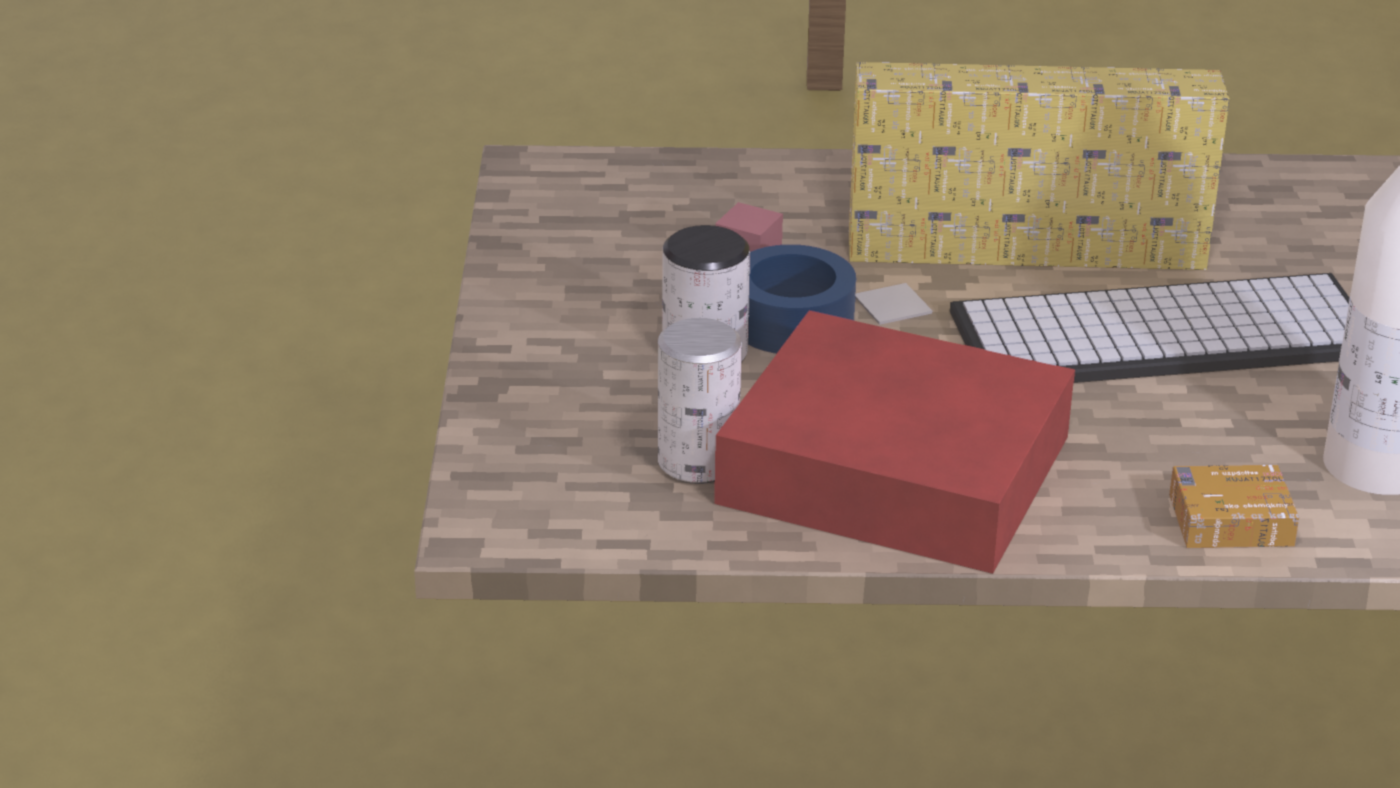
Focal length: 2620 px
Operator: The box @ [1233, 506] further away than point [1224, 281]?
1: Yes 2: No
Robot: 2: No
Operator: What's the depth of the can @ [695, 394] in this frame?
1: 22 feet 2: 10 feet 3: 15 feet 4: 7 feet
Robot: 4: 7 feet
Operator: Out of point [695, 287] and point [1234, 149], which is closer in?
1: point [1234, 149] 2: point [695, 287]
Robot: 2: point [695, 287]
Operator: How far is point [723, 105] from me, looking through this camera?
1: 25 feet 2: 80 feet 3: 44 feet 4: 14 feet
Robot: 4: 14 feet
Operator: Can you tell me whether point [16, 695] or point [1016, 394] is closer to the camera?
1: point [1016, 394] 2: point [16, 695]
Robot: 1: point [1016, 394]
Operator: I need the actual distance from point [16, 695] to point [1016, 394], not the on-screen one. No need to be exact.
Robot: 4 feet
